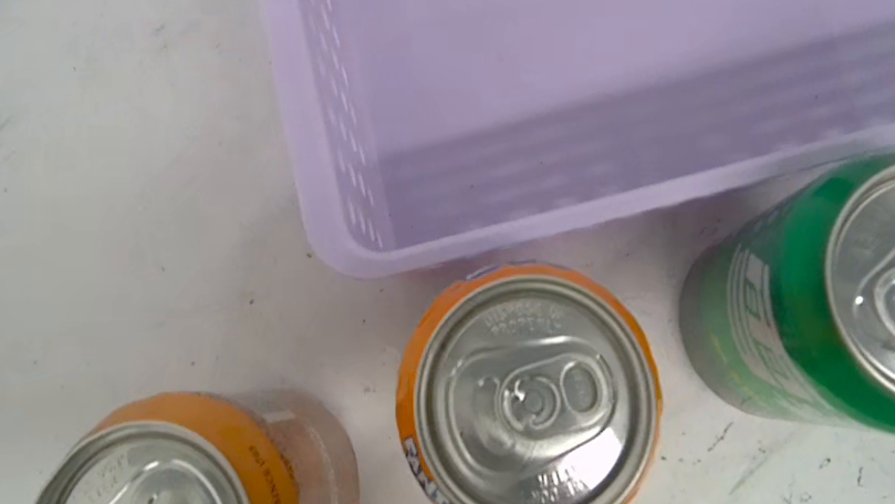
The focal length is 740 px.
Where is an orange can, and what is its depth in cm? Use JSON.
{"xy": [528, 371], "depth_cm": 16.7}
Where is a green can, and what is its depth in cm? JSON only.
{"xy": [882, 307], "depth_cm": 16.6}
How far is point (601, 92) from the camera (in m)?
0.289
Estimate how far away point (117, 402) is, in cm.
28.5
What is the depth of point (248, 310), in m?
0.287
